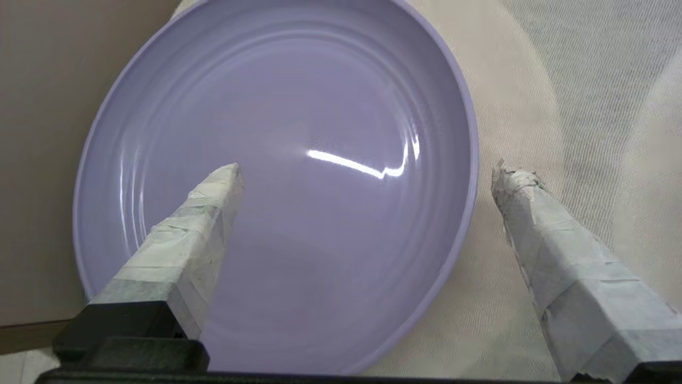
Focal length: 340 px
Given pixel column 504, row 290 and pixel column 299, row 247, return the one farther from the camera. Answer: pixel column 299, row 247
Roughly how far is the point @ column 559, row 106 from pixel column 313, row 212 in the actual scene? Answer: 116mm
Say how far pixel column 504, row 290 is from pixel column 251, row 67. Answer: 173mm
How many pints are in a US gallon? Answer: Eight pints
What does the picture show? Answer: A gripper with two tape-wrapped fingers is positioned over a round, shiny plate on a pale patterned surface.
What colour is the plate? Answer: The plate is light purple.
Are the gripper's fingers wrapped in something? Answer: Yes, both fingers are wrapped in what looks like pale tape.
